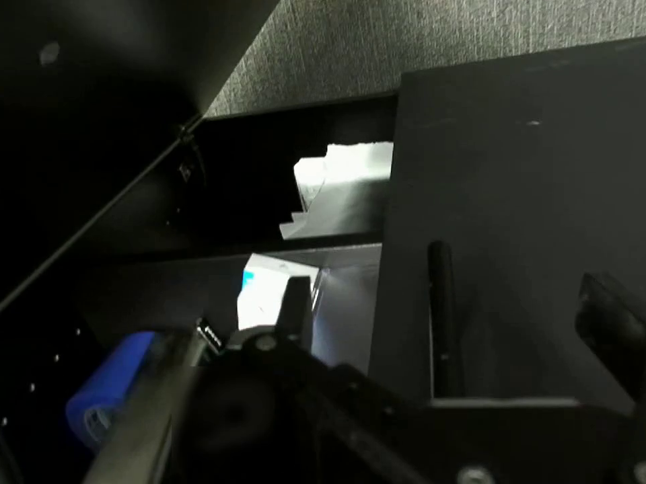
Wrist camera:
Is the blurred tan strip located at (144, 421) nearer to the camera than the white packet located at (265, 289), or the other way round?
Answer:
The blurred tan strip
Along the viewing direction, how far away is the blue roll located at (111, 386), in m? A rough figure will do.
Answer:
0.42 m
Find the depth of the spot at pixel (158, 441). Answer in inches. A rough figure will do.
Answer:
3 in
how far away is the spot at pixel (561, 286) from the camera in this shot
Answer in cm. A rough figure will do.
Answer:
24 cm
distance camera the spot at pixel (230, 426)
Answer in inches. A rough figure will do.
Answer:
4 in
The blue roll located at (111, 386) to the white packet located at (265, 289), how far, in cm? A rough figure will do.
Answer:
16 cm
